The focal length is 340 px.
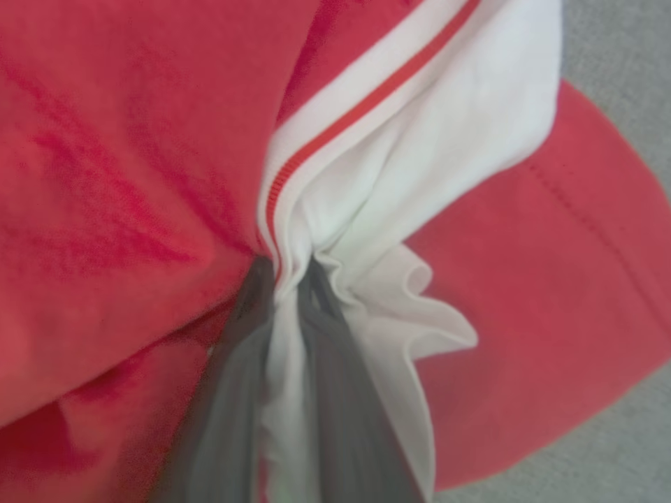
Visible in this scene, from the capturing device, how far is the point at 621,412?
4.81 inches

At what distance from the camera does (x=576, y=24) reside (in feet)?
0.350

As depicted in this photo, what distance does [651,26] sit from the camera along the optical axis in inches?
4.33

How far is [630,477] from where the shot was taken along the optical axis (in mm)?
127

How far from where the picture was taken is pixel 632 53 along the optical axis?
11.0 cm

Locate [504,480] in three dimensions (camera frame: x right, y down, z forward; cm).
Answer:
(5.6, 7.6, 11.8)

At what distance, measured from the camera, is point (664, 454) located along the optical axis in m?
0.128

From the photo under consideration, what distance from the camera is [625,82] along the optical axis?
110mm

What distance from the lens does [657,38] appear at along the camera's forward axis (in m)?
0.111

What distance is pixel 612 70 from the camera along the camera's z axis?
109 millimetres
